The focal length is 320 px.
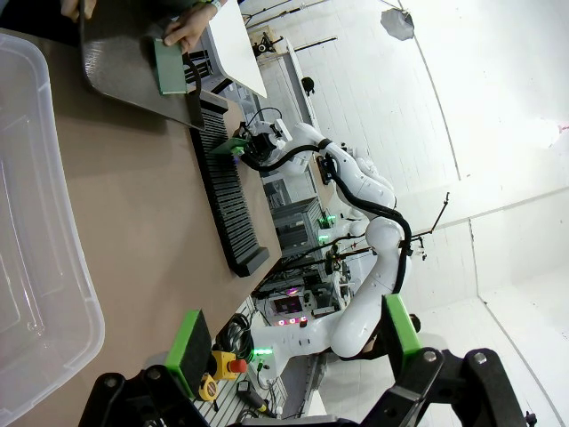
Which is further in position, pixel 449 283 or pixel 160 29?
pixel 449 283

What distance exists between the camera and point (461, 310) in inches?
154.94

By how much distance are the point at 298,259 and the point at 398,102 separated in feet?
8.280

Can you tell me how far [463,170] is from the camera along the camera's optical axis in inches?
149.22

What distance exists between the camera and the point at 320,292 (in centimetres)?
290.9

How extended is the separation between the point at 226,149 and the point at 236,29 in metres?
0.940

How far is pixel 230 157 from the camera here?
2.943 feet

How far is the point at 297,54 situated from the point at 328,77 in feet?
1.751

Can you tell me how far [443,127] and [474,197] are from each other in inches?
40.92

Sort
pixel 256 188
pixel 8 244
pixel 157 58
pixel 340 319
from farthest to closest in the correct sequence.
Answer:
pixel 256 188 → pixel 340 319 → pixel 157 58 → pixel 8 244

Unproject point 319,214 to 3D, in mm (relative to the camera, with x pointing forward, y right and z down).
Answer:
(2935, 318, -31)

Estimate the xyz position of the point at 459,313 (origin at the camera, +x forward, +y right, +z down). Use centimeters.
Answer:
(390.3, 242.8, 132.6)

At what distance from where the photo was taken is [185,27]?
570mm

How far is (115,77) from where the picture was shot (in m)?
0.445

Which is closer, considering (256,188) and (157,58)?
(157,58)

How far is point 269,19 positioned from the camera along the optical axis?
373.7cm

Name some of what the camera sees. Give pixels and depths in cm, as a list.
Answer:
- studio lamp [400,22]: 300.0 cm
- red emergency-stop button [233,366]: 78.7 cm

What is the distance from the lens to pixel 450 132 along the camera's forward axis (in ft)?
12.197
